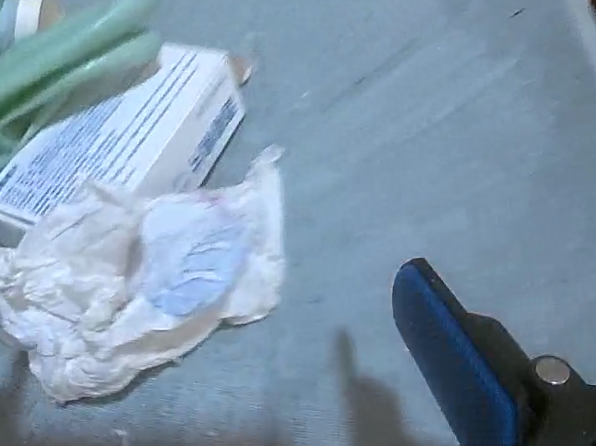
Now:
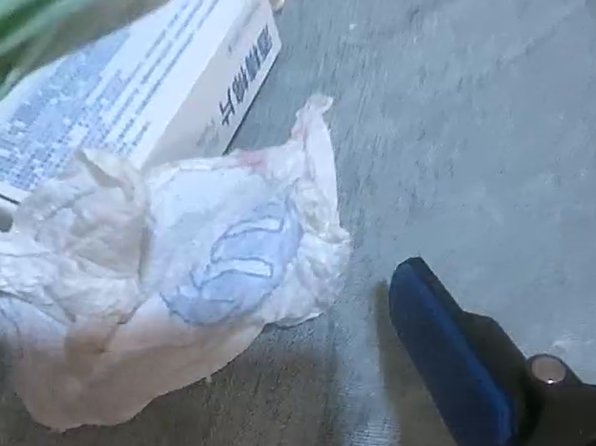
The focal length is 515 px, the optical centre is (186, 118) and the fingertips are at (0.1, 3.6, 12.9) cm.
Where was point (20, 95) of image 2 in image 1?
[37, 146]
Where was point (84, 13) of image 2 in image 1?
[87, 84]
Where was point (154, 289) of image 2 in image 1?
[138, 290]
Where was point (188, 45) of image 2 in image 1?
[166, 110]
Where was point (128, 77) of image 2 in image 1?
[121, 134]
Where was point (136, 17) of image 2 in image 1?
[127, 87]
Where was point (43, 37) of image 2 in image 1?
[55, 102]
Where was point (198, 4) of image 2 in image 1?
[176, 78]
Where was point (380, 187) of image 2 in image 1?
[318, 220]
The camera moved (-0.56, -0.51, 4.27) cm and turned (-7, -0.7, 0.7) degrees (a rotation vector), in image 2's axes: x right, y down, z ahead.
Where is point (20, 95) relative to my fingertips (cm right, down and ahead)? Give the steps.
In image 1: (37, 146)
Lens distortion: small
With the camera's turn undone = (37, 146) rotated by (7, 0.7, -0.7) degrees = (44, 85)
Disparity in x = 44 - 20 = 24 px
Pixels from centre = 44 - 186 = -142 px
Depth = (focal length · move right - pixels from centre · move ahead) / disparity = (515 · (-0.56) - (-142) · 4.27) / 24 = (-288.4 - (-606.34)) / 24 = 317.94 / 24 = 13.2 cm
Right of the camera = (x - centre x) · depth / focal length = (20 - 186) · 13.2 / 515 = -4.3 cm
Down from the camera = (y - centre y) · depth / focal length = (95 - 118) · 13.2 / 515 = -0.6 cm
From the fingertips = (right, down, depth) - fingertips = (-4.3, -0.6, 13.2) - (0.1, 3.6, 12.9) = (-4.4, -4.2, 0.3) cm
Between the fingers? no
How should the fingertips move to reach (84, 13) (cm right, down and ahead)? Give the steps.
In image 1: (87, 84)
Lens distortion: small
With the camera's turn undone = (87, 84) rotated by (7, 0.7, -0.7) degrees = (91, 21)
Disparity in y = 21 - 13 = 8 px, too small to triangulate
Depth by eye ≈ 14.2 cm
Right of the camera = (x - centre x) · depth / focal length = (84 - 186) · 14.2 / 515 = -2.8 cm
Down from the camera = (y - centre y) · depth / focal length = (13 - 118) · 14.2 / 515 = -2.9 cm
From the fingertips = (right, down, depth) - fingertips = (-2.8, -2.9, 14.2) - (0.1, 3.6, 12.9) = (-2.9, -6.5, 1.3) cm
Between the fingers? no
